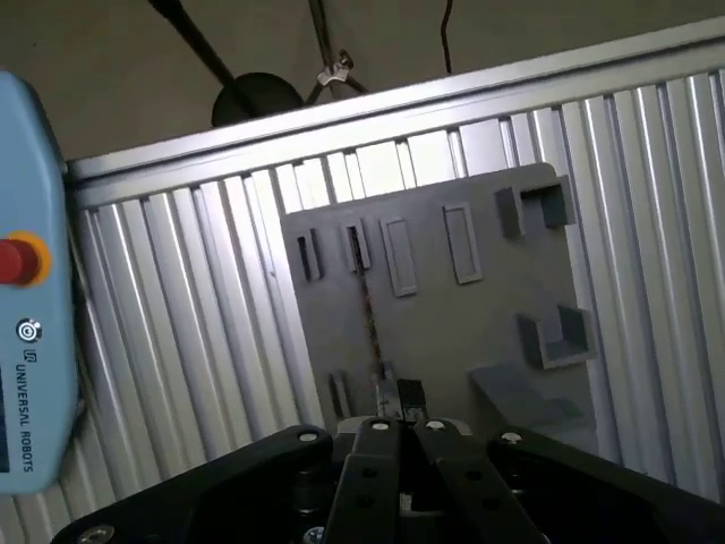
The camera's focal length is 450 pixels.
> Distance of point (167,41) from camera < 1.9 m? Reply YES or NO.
YES
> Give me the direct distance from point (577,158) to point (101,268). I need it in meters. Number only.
0.370
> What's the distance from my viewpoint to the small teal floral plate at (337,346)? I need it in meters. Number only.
Not in frame
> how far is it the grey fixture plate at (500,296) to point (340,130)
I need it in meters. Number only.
0.172
